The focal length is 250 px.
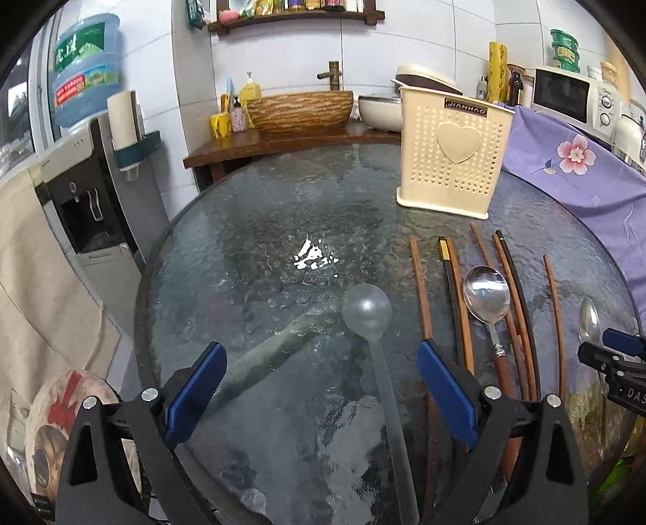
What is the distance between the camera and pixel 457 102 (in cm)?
19.6

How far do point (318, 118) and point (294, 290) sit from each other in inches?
26.80

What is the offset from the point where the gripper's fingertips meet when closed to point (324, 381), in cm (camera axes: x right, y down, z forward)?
(0.2, 3.3, 1.3)

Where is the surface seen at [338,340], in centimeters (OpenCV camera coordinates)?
(1.1, 4.7, 16.6)

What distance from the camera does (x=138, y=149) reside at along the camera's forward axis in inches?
19.29

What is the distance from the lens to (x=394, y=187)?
35.9cm

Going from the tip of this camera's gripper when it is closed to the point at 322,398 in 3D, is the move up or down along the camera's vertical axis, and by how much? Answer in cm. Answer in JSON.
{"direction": "down", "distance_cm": 4.1}

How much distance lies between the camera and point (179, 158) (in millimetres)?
705

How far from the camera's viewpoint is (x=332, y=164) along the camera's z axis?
0.46 metres

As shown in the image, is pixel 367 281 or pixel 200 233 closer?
pixel 367 281

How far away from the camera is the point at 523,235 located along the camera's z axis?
0.840 feet

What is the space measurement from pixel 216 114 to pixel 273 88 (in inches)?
11.39

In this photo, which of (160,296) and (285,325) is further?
(160,296)

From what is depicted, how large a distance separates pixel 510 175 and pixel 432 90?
448 millimetres

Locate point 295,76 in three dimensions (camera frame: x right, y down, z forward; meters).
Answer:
(-0.121, -0.889, 0.859)

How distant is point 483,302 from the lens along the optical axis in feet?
0.53

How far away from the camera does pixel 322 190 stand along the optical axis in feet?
1.17

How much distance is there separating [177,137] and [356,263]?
0.82m

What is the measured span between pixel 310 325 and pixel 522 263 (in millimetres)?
245

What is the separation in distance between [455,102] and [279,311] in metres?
0.28

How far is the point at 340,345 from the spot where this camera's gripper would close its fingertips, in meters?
0.04

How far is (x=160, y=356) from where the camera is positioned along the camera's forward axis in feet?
0.51

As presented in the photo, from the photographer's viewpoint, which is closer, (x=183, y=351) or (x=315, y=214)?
(x=183, y=351)

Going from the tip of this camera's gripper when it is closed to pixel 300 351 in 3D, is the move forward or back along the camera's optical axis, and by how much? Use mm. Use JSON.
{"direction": "forward", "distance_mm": 30}

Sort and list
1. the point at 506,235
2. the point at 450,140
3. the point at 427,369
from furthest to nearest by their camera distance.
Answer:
the point at 506,235, the point at 450,140, the point at 427,369

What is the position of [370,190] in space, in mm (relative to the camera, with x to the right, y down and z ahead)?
(72, -121, 350)

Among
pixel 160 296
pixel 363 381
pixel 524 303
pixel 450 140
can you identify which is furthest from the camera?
pixel 450 140
